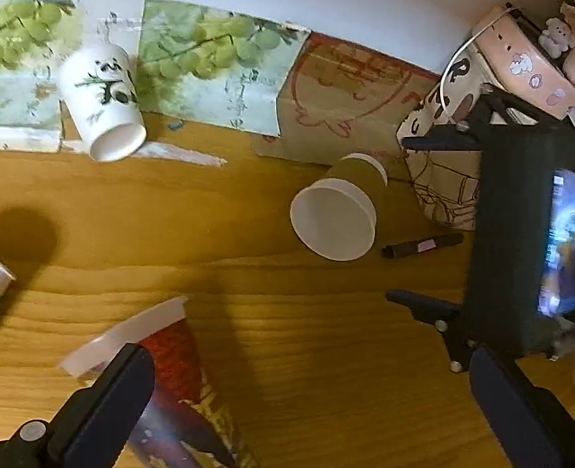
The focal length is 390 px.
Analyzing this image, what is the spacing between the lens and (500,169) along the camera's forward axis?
12.0 centimetres

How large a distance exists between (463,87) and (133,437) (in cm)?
39.3

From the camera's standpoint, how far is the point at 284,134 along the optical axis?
1.287ft

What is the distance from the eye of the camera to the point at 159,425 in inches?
6.68

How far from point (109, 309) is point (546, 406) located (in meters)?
0.262

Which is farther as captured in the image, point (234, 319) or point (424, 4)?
point (424, 4)

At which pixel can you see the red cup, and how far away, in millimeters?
(188, 409), 178 millimeters

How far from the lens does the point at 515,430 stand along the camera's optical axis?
75mm

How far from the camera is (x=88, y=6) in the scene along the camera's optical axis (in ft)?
0.886

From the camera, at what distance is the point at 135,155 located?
1.057 feet

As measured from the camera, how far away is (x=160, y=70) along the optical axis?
355 millimetres

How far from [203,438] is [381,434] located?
16.1cm

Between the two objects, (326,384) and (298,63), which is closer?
(326,384)

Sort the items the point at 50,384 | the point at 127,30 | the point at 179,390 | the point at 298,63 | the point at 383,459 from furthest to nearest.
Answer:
the point at 298,63 > the point at 127,30 > the point at 383,459 > the point at 50,384 > the point at 179,390

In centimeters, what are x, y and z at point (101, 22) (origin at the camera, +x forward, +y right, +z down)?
(28.9, -17.3, -19.3)

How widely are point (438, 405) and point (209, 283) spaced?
0.223 metres

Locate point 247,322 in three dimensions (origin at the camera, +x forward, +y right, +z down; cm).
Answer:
(28.6, -3.0, 6.6)

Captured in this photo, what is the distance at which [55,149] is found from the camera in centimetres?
29.4
